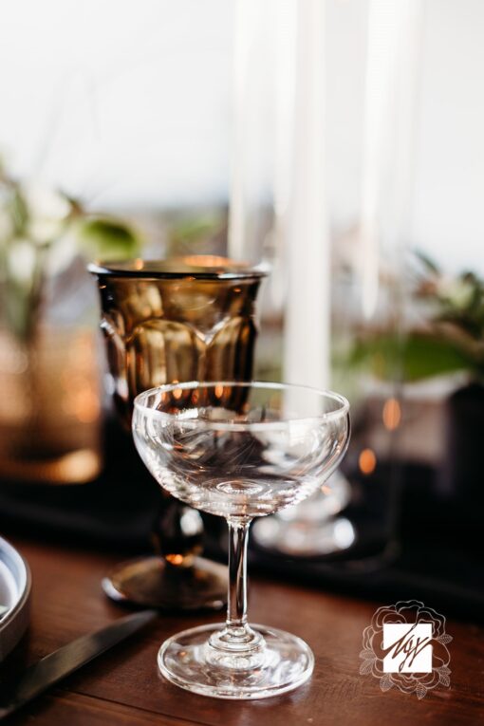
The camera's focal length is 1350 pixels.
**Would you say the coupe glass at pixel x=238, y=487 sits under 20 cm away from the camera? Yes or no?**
no

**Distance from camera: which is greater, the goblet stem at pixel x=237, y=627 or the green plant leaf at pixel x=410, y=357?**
The farther one is the green plant leaf.

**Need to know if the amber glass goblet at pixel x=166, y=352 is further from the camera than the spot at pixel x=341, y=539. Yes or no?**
no

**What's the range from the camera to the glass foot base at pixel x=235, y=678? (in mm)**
Roughly 584 mm from the viewpoint.

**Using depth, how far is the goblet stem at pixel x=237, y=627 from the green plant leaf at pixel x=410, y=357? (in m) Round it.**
My estimate is 0.34 m.

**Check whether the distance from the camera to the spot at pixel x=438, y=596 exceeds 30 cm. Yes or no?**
yes

